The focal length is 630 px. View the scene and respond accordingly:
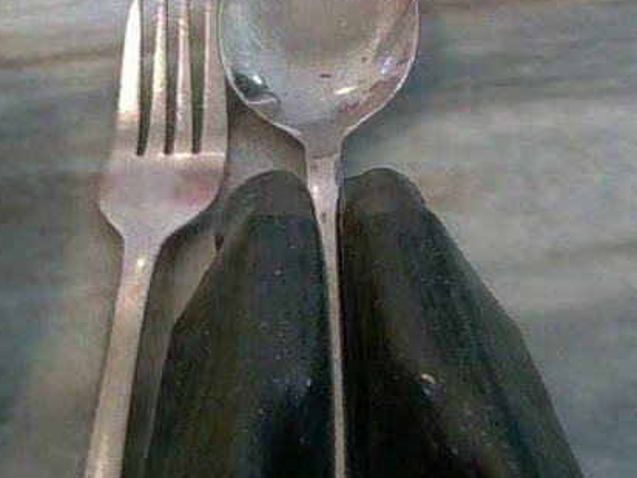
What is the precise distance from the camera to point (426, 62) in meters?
0.13

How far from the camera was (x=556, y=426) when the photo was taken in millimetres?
63

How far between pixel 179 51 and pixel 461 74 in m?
0.06

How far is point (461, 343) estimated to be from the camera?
0.07m

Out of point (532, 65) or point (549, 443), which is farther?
point (532, 65)

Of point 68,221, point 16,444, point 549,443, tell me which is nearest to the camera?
point 549,443

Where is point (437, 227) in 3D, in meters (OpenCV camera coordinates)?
(0.015, -0.002, 0.083)

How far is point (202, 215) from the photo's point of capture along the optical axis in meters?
0.10

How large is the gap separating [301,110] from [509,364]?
0.222ft

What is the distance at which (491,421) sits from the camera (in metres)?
0.06

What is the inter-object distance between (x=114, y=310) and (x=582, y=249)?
0.07m

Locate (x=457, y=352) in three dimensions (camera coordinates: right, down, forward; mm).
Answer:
(14, 11, 64)

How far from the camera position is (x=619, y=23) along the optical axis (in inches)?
5.08

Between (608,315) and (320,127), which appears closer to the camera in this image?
(608,315)

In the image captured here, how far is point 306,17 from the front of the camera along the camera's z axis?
0.381 ft

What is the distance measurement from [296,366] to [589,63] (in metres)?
0.10

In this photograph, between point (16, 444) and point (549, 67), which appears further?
point (549, 67)

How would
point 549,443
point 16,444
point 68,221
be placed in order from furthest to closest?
1. point 68,221
2. point 16,444
3. point 549,443

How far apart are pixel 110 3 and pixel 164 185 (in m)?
0.06

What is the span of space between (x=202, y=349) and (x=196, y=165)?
50 millimetres

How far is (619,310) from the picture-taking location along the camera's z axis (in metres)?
0.09

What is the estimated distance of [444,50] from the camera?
0.13 metres

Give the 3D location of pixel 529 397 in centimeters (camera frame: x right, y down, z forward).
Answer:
(2.0, 1.5, 6.3)
